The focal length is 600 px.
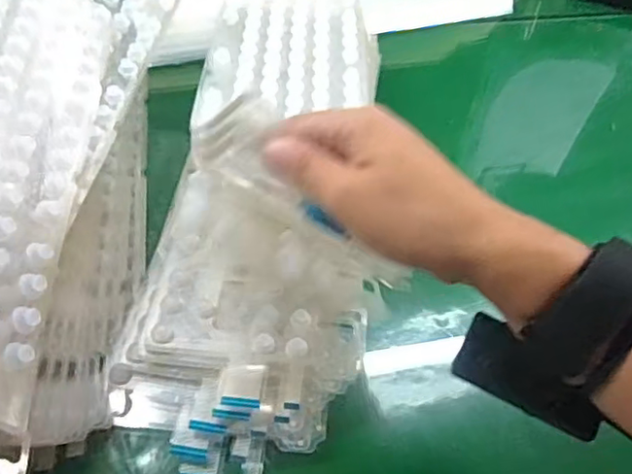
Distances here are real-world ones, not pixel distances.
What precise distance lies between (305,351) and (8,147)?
186 millimetres

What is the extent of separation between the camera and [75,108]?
0.365 m

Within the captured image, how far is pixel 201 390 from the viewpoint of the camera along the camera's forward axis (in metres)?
0.332

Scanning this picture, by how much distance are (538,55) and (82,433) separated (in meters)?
0.915

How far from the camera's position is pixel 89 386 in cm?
32.2

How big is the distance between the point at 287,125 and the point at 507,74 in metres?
0.822

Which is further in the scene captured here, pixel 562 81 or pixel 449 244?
pixel 562 81

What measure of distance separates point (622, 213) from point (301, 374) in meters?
0.861

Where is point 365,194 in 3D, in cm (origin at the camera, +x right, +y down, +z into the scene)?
(2.0, -1.7, 24.8)

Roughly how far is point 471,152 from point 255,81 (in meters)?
0.730

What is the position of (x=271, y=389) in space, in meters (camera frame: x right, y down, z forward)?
(-0.024, 0.084, 0.332)

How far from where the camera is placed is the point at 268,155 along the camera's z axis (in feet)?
0.950

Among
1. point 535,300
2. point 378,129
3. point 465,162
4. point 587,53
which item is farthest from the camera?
point 465,162

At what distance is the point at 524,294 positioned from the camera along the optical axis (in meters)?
0.233

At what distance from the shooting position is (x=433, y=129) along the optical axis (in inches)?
41.63

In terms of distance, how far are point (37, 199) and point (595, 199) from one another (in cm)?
98.8

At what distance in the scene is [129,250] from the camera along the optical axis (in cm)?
40.5

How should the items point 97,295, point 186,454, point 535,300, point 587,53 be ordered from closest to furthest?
point 535,300, point 186,454, point 97,295, point 587,53

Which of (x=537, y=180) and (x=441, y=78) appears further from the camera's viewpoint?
(x=537, y=180)

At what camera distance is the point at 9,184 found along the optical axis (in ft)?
0.979

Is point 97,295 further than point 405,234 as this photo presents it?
Yes

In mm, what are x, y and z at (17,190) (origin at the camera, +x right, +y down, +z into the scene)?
(-146, -23, 303)

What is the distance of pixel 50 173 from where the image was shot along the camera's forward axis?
0.329m
